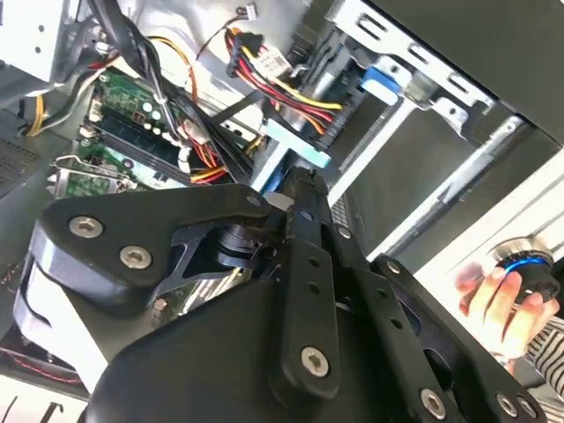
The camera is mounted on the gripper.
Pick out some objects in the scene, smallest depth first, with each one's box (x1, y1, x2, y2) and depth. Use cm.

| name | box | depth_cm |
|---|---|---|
| metal drive bracket | [327, 0, 494, 107] | 13.6 |
| blue plastic latch | [360, 67, 402, 106] | 15.4 |
| black cable bundle | [88, 0, 180, 139] | 22.5 |
| black cable bundle | [175, 95, 253, 184] | 27.1 |
| green circuit board | [100, 69, 182, 129] | 31.4 |
| green circuit board | [64, 143, 134, 197] | 37.0 |

